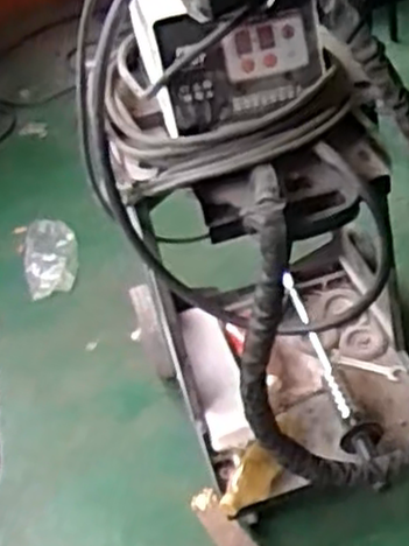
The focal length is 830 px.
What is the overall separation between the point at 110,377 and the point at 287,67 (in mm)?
899

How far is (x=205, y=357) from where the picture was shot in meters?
1.627

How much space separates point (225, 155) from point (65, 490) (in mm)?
766

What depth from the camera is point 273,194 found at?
1.037 meters

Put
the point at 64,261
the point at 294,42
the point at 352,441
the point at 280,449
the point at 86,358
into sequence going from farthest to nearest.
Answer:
the point at 64,261, the point at 86,358, the point at 352,441, the point at 280,449, the point at 294,42

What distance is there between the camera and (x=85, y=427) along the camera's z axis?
166.8 centimetres

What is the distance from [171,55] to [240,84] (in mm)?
96

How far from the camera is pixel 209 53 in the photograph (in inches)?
42.15

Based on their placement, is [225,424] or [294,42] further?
[225,424]

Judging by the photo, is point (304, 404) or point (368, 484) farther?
point (304, 404)

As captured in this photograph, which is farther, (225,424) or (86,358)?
(86,358)

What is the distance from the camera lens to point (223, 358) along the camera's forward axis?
1605 millimetres

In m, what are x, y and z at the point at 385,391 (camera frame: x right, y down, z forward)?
(0.331, 0.217, 1.493)

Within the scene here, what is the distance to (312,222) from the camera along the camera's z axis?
1067 millimetres

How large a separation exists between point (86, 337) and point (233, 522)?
0.635 meters

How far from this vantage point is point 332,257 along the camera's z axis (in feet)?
5.595

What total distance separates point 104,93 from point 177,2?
0.201 meters

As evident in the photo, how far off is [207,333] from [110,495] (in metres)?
0.347

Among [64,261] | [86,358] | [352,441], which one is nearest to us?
[352,441]

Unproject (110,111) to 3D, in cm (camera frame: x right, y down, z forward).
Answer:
(-13.5, -23.6, 123.9)

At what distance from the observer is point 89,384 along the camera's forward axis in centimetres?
178.0

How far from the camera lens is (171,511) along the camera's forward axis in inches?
57.19

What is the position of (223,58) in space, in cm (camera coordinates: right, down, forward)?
(2.5, -27.6, 107.5)
